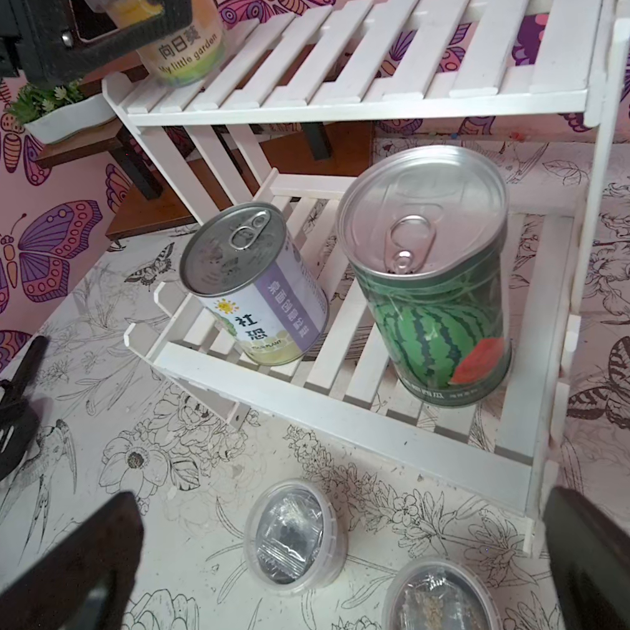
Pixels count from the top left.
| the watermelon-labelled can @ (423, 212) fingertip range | 12.4 cm |
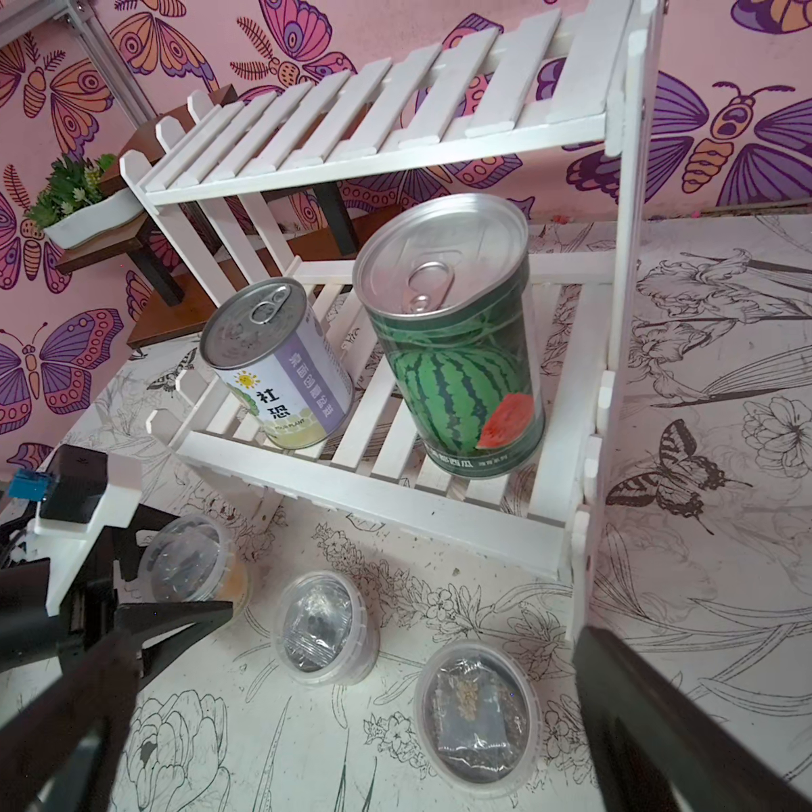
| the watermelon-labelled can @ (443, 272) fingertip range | 14.3 cm |
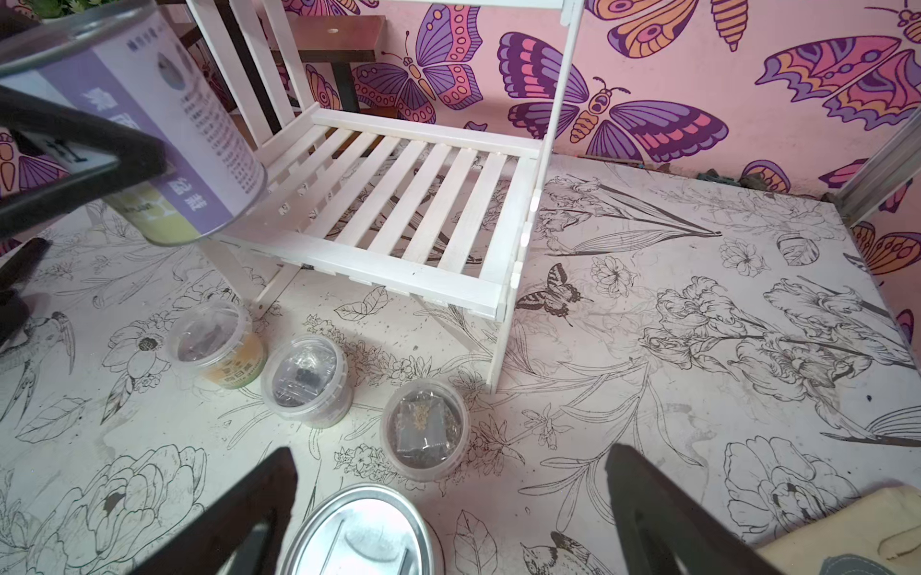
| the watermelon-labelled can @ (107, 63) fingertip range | 19.2 cm |
